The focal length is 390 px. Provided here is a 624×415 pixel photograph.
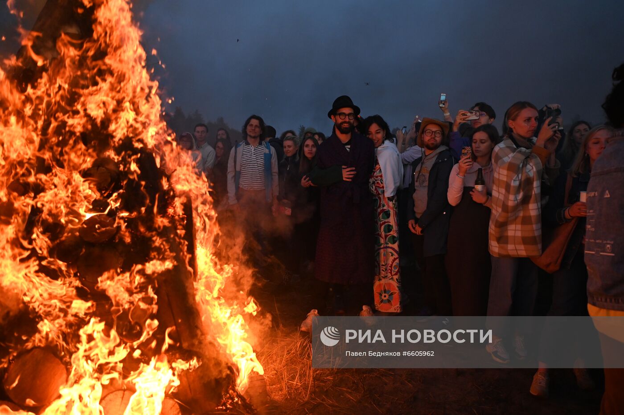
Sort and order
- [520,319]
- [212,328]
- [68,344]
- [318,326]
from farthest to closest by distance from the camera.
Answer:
[318,326], [520,319], [212,328], [68,344]

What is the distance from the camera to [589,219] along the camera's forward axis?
2.05 metres

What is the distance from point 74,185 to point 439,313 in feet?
13.0

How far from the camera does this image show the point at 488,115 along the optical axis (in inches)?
239

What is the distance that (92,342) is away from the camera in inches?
109

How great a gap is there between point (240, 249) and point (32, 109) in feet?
13.8

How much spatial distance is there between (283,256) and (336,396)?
3.89 metres

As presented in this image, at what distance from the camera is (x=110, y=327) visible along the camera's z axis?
112 inches

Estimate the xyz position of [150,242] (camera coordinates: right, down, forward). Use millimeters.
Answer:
(-1197, 259, 2918)

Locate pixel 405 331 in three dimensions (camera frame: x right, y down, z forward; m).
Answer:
(1.09, 1.45, 4.59)

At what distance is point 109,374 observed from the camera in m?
2.81

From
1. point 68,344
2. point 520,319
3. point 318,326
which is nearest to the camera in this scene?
point 68,344

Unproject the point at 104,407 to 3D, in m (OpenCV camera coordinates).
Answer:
(-1.46, 1.41, 2.78)

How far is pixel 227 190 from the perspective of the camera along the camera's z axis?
6801 millimetres

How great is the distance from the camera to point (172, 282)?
2.94 metres

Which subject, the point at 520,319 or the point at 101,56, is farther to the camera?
the point at 520,319

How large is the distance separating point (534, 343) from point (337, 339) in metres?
2.02

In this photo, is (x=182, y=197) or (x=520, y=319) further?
(x=520, y=319)

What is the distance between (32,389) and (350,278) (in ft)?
9.98

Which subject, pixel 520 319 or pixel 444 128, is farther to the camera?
pixel 444 128

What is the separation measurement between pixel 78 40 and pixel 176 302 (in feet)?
6.65

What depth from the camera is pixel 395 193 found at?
4.66 m

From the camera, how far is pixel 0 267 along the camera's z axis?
107 inches
